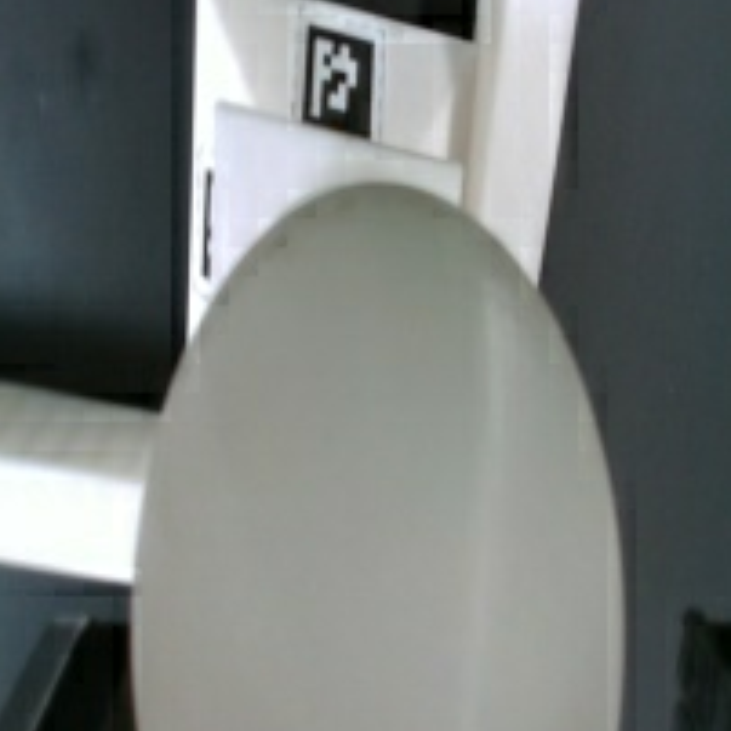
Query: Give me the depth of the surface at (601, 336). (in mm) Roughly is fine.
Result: 208 mm.
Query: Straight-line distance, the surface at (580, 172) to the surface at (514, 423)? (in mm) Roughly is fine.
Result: 134 mm.
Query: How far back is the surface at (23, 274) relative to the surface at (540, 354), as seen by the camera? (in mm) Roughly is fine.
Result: 107 mm.
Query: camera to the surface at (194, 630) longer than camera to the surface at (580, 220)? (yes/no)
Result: No.
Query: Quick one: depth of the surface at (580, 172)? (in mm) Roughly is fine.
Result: 196 mm.
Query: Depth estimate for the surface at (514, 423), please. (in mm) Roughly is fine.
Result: 81 mm.
